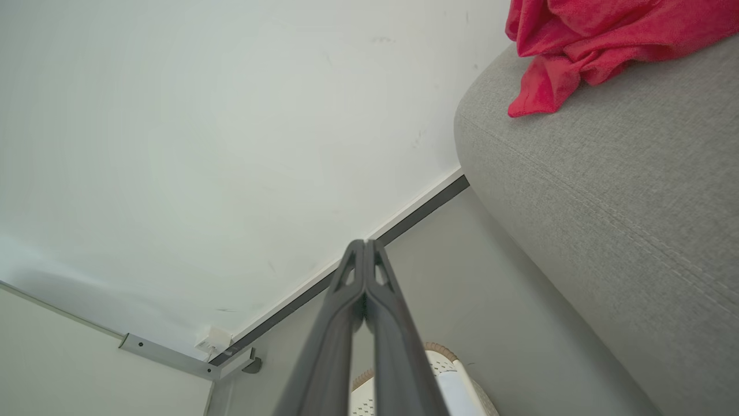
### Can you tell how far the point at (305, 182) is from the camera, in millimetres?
725

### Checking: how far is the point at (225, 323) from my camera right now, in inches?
39.4

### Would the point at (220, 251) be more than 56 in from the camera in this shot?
no

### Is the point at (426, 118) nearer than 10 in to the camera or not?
no

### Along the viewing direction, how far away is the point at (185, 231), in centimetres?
76.7

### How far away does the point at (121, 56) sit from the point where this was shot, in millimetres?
524

